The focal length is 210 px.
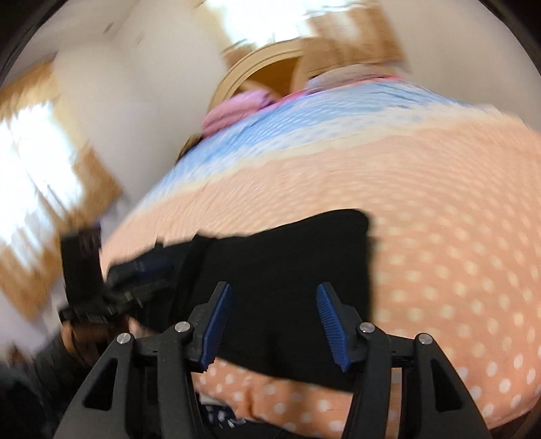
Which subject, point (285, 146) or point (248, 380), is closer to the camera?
point (248, 380)

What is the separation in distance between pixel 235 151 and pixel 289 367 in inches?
28.17

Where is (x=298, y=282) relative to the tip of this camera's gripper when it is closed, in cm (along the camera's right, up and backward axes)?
(2.0, -0.2, -3.2)

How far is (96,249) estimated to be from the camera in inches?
8.33

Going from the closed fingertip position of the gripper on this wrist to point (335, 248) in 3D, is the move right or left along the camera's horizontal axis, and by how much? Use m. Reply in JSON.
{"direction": "right", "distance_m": 0.052}

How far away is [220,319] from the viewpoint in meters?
0.087

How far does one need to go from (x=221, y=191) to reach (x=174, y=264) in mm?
236

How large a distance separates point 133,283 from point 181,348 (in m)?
0.243

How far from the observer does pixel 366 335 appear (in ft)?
0.213

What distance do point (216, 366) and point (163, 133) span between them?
8.480 feet

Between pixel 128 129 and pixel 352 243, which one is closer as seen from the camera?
pixel 352 243

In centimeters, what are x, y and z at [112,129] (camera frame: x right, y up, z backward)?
(-159.0, 103.9, -142.9)

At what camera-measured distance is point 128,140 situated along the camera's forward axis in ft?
5.292

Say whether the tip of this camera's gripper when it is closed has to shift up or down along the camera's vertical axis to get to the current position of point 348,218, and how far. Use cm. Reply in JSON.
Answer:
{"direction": "up", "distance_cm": 5.1}

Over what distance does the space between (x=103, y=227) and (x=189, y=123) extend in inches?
56.46

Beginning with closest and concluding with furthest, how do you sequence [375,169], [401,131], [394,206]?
1. [394,206]
2. [375,169]
3. [401,131]

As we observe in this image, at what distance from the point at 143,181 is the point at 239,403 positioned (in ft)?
7.252

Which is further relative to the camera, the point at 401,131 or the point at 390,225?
the point at 401,131

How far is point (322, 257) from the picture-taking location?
0.166 meters

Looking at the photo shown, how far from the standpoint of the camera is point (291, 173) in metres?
0.361

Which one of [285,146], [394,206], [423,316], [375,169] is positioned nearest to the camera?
[423,316]

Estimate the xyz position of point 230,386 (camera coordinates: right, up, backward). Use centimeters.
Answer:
(-3.8, -14.1, -15.1)

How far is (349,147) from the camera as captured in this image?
357 millimetres

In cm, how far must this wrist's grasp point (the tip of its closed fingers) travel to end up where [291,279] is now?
3.9

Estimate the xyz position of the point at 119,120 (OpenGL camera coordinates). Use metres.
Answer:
(-1.581, 1.174, -1.479)

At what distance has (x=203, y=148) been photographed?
48.04 inches

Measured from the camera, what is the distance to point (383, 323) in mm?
121
